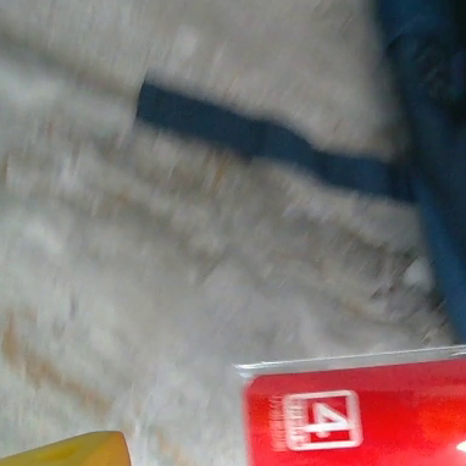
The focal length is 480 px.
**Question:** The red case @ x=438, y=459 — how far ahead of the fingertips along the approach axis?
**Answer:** Still 0.039 m.

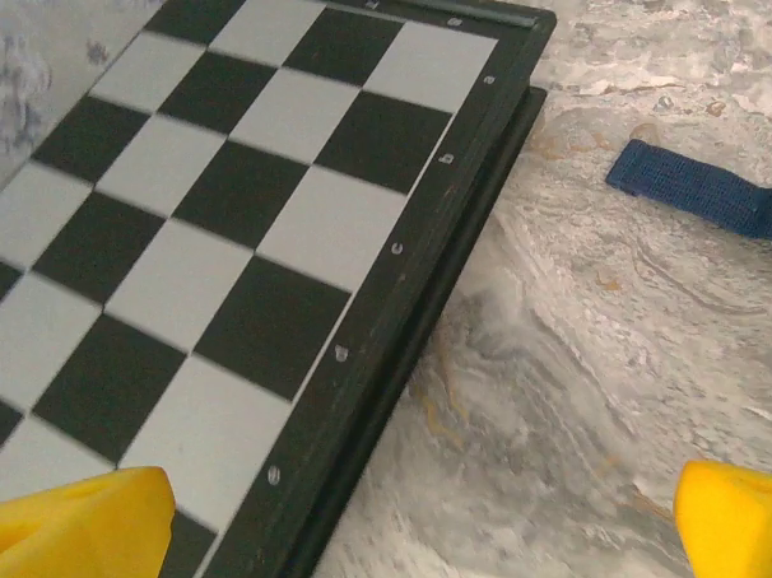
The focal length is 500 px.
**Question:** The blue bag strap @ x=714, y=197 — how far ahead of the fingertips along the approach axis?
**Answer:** Still 0.128 m.

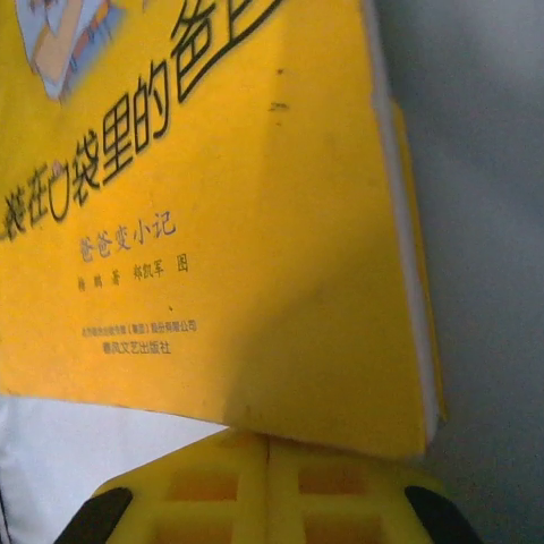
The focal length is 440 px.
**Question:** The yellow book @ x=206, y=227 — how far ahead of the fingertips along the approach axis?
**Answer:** Still 0.014 m.

